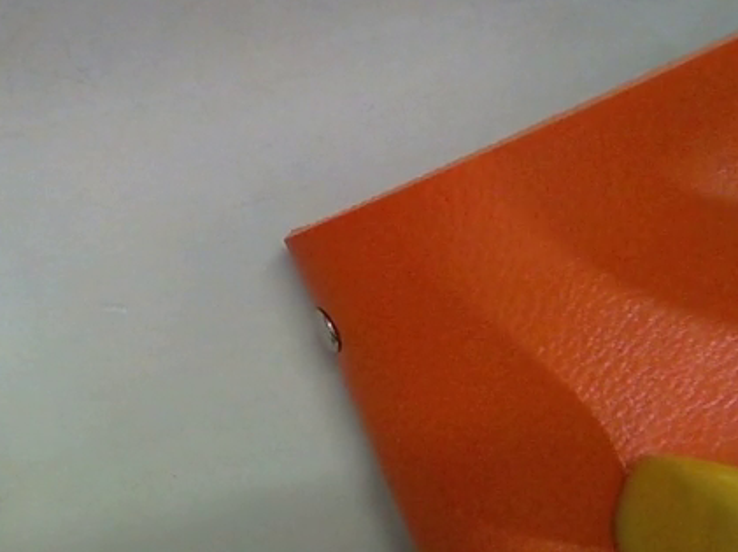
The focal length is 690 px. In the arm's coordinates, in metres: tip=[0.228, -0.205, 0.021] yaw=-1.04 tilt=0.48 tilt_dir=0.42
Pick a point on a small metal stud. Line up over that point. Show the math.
Small metal stud: at (330, 330)
Where the gripper would land: (277, 473)
Error right in the image: about 0.008 m
Error up in the image: about 0.021 m
Image right, in the arm's axes = (cos(yaw), sin(yaw)) = (cos(-1.04), sin(-1.04)) = (0.506, -0.862)
Image up, in the arm's axes = (-sin(yaw), cos(yaw)) = (0.862, 0.506)
Move = error right * image right + error up * image up = 0.008 * (0.506, -0.862) + 0.021 * (0.862, 0.506) = (0.022, 0.004) m
Goal = tip + move = (0.228, -0.205) + (0.022, 0.004) = (0.250, -0.201) m
Distance to move = sqrt(0.022^2 + 0.004^2) = 0.022 m
Lined up before the move (within 0.02 m)? 0.022 >= 0.02, so no
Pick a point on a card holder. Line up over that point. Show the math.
Card holder: at (584, 326)
Where the gripper would land: (277, 473)
Error right in the image: about 0.040 m
Error up in the image: about 0.022 m
Image right, in the arm's axes = (cos(yaw), sin(yaw)) = (cos(-1.04), sin(-1.04)) = (0.506, -0.862)
Image up, in the arm's axes = (-sin(yaw), cos(yaw)) = (0.862, 0.506)
Move = error right * image right + error up * image up = 0.040 * (0.506, -0.862) + 0.022 * (0.862, 0.506) = (0.039, -0.023) m
Goal = tip + move = (0.228, -0.205) + (0.039, -0.023) = (0.267, -0.228) m
Distance to move = sqrt(0.039^2 + (-0.023)^2) = 0.045 m
Lined up before the move (within 0.02 m)? 0.045 >= 0.02, so no
